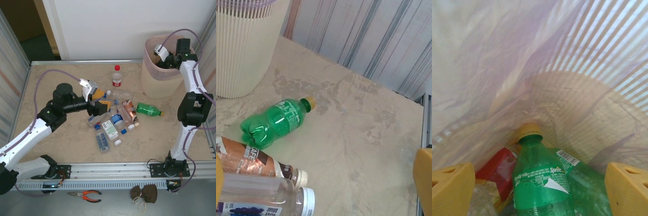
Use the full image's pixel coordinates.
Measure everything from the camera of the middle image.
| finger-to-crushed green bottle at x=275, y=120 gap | 346 mm. |
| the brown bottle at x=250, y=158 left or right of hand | Left. |
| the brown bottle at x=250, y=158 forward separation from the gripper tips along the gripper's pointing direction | 197 mm. |
